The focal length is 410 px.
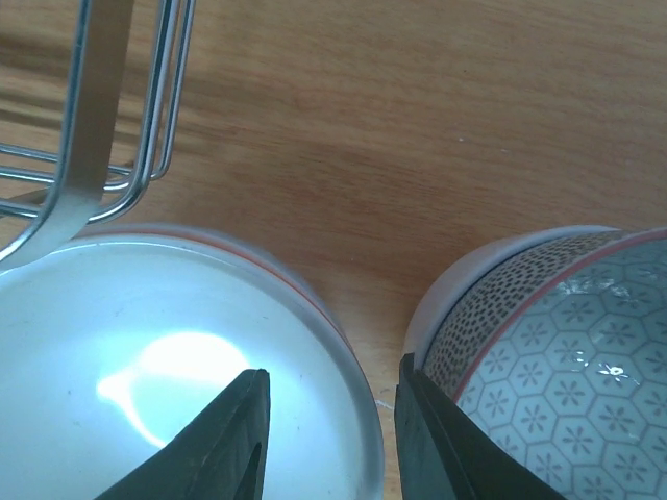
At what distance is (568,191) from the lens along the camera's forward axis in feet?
0.587

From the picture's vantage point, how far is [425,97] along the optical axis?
0.552ft

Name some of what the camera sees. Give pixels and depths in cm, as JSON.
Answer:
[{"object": "white bowl", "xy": [156, 396], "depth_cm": 14.0}, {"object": "grey bowl", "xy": [564, 344], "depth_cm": 15.7}]

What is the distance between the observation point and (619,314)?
0.486ft

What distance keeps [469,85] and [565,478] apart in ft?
0.514

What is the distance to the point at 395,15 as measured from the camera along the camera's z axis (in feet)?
0.535

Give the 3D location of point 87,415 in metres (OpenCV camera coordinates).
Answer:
(-0.080, 0.055, 0.133)

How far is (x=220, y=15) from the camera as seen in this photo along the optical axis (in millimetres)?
157

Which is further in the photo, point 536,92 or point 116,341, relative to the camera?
point 536,92

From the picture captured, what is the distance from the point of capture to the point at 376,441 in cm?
11.9

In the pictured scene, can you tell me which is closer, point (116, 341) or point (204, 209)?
point (116, 341)

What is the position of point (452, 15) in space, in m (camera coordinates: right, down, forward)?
(0.050, -0.094, 0.165)

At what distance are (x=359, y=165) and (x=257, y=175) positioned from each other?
42mm

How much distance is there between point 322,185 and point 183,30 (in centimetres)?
7.9

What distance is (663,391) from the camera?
0.477ft

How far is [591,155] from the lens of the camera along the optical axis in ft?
0.583

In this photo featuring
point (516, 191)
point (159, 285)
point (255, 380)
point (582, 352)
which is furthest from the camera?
point (516, 191)

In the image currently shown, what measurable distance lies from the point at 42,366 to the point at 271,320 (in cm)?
7.3
